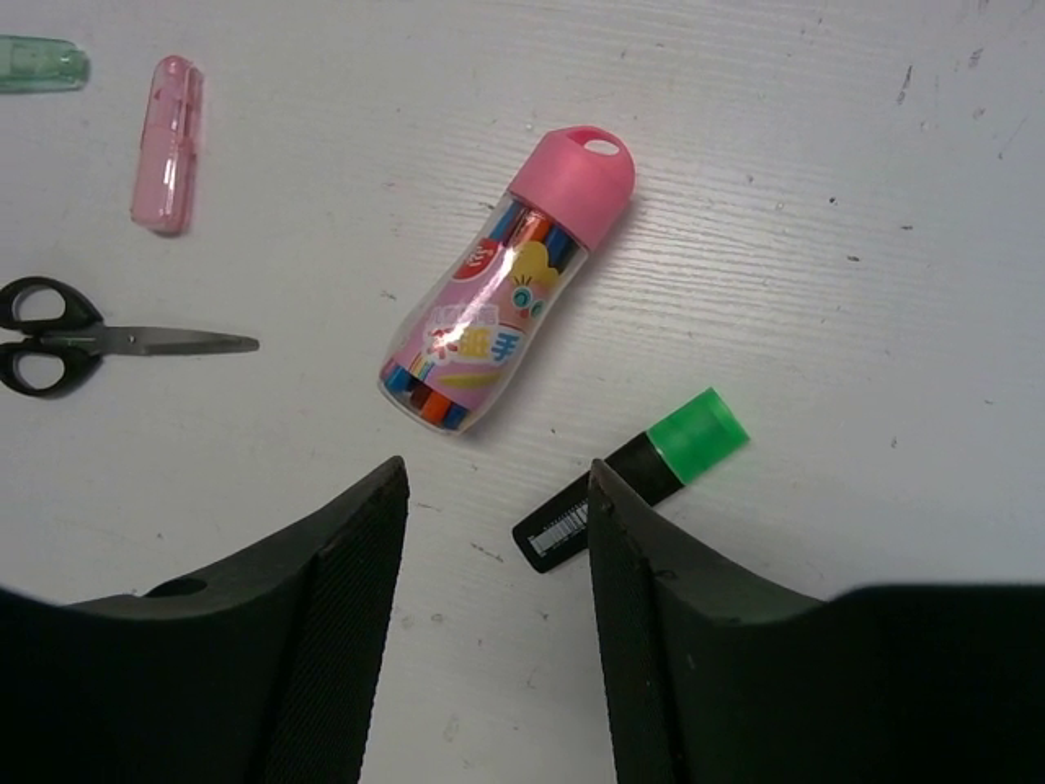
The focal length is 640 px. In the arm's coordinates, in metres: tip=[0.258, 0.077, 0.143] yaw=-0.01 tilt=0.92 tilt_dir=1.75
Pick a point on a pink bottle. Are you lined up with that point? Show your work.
Pink bottle: at (459, 350)
Going straight down, the gripper lands at: (583, 442)
Offset right in the image ~ -0.041 m
Offset up in the image ~ 0.037 m
Image right, in the arm's axes = (cos(yaw), sin(yaw)) = (cos(-0.01), sin(-0.01)) = (1.000, -0.010)
Image up, in the arm's axes = (-sin(yaw), cos(yaw)) = (0.010, 1.000)
Move = offset right * image right + offset up * image up = -0.041 * (1.000, -0.010) + 0.037 * (0.010, 1.000) = (-0.041, 0.037) m
Goal = tip + move = (0.258, 0.077) + (-0.041, 0.037) = (0.217, 0.114) m
Length of the move = sqrt((-0.041)**2 + 0.037**2) = 0.055 m
Lined up (within 0.02 m)? 0.055 >= 0.02, so no
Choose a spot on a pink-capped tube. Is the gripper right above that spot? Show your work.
Pink-capped tube: at (160, 204)
Going straight down, the gripper lands at: (583, 442)
Offset right in the image ~ -0.209 m
Offset up in the image ~ 0.114 m
Image right, in the arm's axes = (cos(yaw), sin(yaw)) = (cos(-0.01), sin(-0.01)) = (1.000, -0.010)
Image up, in the arm's axes = (-sin(yaw), cos(yaw)) = (0.010, 1.000)
Move = offset right * image right + offset up * image up = -0.209 * (1.000, -0.010) + 0.114 * (0.010, 1.000) = (-0.208, 0.116) m
Goal = tip + move = (0.258, 0.077) + (-0.208, 0.116) = (0.050, 0.193) m
Length of the move = sqrt((-0.208)**2 + 0.116**2) = 0.238 m
Lined up (within 0.02 m)? 0.238 >= 0.02, so no
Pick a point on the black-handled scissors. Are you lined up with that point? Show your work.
Black-handled scissors: at (77, 335)
Going straight down, the gripper lands at: (583, 442)
Offset right in the image ~ -0.271 m
Offset up in the image ~ 0.051 m
Image right, in the arm's axes = (cos(yaw), sin(yaw)) = (cos(-0.01), sin(-0.01)) = (1.000, -0.010)
Image up, in the arm's axes = (-sin(yaw), cos(yaw)) = (0.010, 1.000)
Move = offset right * image right + offset up * image up = -0.271 * (1.000, -0.010) + 0.051 * (0.010, 1.000) = (-0.270, 0.054) m
Goal = tip + move = (0.258, 0.077) + (-0.270, 0.054) = (-0.012, 0.131) m
Length of the move = sqrt((-0.270)**2 + 0.054**2) = 0.275 m
Lined up (within 0.02 m)? 0.275 >= 0.02, so no
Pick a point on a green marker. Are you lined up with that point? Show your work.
Green marker: at (35, 64)
Going straight down, the gripper lands at: (583, 442)
Offset right in the image ~ -0.292 m
Offset up in the image ~ 0.195 m
Image right, in the arm's axes = (cos(yaw), sin(yaw)) = (cos(-0.01), sin(-0.01)) = (1.000, -0.010)
Image up, in the arm's axes = (-sin(yaw), cos(yaw)) = (0.010, 1.000)
Move = offset right * image right + offset up * image up = -0.292 * (1.000, -0.010) + 0.195 * (0.010, 1.000) = (-0.290, 0.198) m
Goal = tip + move = (0.258, 0.077) + (-0.290, 0.198) = (-0.032, 0.275) m
Length of the move = sqrt((-0.290)**2 + 0.198**2) = 0.351 m
Lined up (within 0.02 m)? 0.351 >= 0.02, so no
